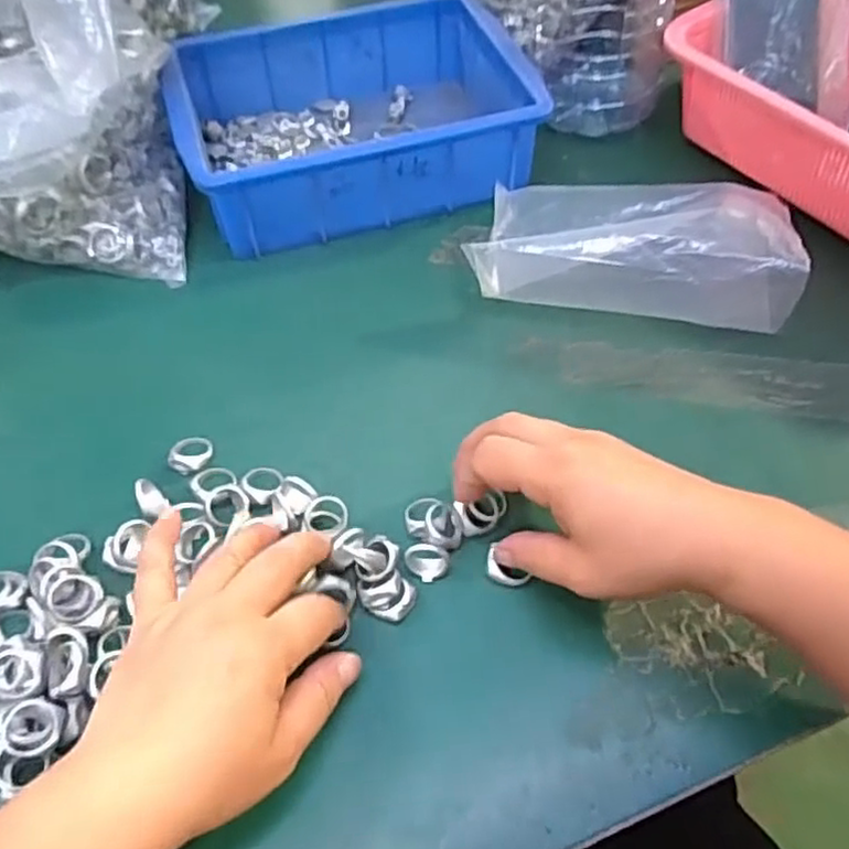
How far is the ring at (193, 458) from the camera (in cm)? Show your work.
Edge pixels: (167, 456), (212, 456)
True size ≈ 2.5 cm
Size in the image = 212 - 167 = 45 px
Focal length ≈ 740 px
Depth = focal length · true size / size in the image = 740 · 2.5 / 45 = 41.1 cm
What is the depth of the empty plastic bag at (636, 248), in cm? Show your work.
Edge pixels: (462, 246), (804, 290)
True size ≈ 22.1 cm
Size in the image = √((804 - 462)² + (290 - 246)²) = 345 px
Depth = focal length · true size / size in the image = 740 · 22.1 / 345 = 47.4 cm
